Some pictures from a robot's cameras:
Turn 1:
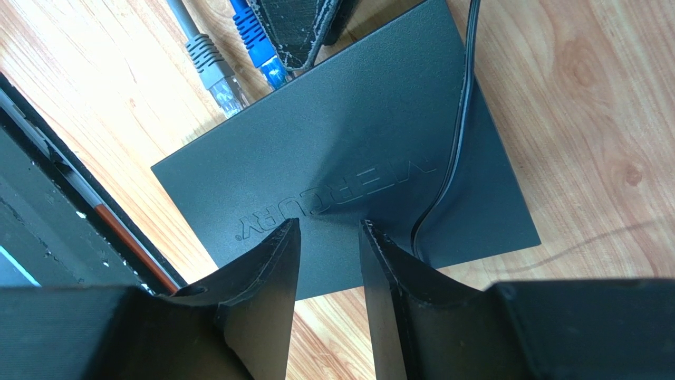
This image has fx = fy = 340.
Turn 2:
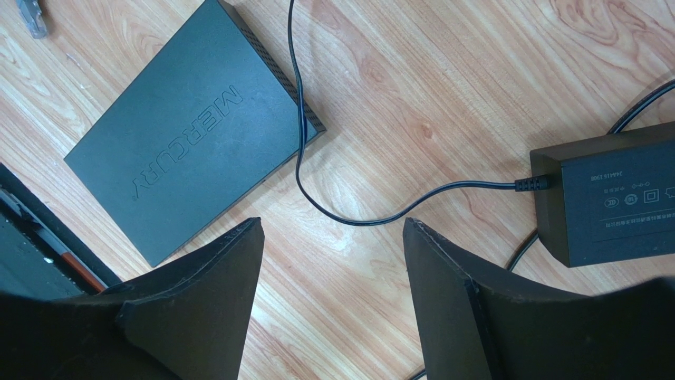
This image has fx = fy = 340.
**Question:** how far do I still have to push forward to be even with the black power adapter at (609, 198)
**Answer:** 17 millimeters

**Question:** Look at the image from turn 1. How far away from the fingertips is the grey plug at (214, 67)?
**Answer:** 90 millimeters

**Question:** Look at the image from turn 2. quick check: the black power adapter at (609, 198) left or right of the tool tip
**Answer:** Right

